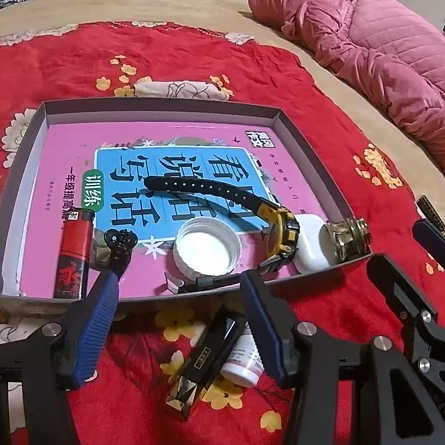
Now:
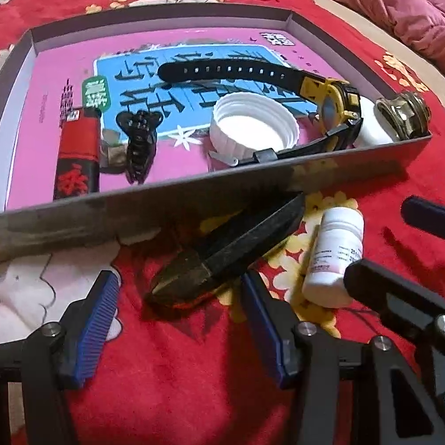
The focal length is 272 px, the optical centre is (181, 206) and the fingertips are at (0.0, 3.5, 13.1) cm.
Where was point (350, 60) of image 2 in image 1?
[319, 170]
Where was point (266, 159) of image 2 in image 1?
[205, 283]
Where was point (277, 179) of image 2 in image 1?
[211, 299]
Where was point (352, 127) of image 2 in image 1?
[283, 259]
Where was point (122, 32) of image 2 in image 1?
[124, 119]
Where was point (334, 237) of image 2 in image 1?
[250, 341]
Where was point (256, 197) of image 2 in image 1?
[197, 308]
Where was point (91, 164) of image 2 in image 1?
[83, 263]
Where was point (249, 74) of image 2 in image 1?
[218, 192]
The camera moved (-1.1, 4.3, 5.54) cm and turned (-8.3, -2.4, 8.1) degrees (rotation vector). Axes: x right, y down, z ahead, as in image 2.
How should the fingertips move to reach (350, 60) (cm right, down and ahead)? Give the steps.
Match in image 1: (319, 170)
Lens distortion: too large to triangulate
Estimated depth: about 19.6 cm
Right of the camera: about 16.3 cm
Down from the camera: about -14.0 cm
Offset = (right, down, depth) - fingertips = (16.3, -14.0, 19.6) - (0.0, 3.5, 13.1) = (16.3, -17.5, 6.5) cm
Would the fingertips close on that exact spot? no
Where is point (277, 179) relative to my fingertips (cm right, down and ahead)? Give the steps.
Match in image 1: (211, 299)
Lens distortion: too large to triangulate
Estimated depth: about 11.7 cm
Right of the camera: about 4.4 cm
Down from the camera: about -1.2 cm
Offset = (right, down, depth) - fingertips = (4.4, -1.2, 11.7) - (0.0, 3.5, 13.1) = (4.4, -4.7, -1.4) cm
Would the fingertips close on that exact spot? no
